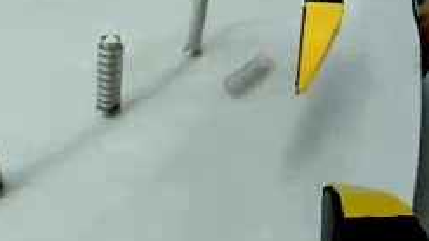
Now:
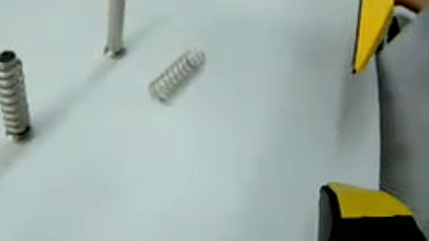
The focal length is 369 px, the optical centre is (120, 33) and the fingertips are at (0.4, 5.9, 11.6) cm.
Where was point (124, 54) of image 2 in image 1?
[201, 54]
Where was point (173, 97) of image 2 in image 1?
[243, 96]
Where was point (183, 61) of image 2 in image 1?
[254, 64]
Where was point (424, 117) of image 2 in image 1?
out of view
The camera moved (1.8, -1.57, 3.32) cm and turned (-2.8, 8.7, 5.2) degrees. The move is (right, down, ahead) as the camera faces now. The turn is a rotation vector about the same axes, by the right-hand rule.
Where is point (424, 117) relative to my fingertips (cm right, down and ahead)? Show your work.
In image 1: out of view, so can't triangulate
Depth by eye ≈ 19.4 cm
Right of the camera ≈ 22.1 cm
Down from the camera ≈ 6.1 cm
Offset = (right, down, depth) - fingertips = (22.1, 6.1, 19.4) - (0.4, 5.9, 11.6) = (21.7, 0.2, 7.8) cm
If I closed now, would that point be between the fingertips? no
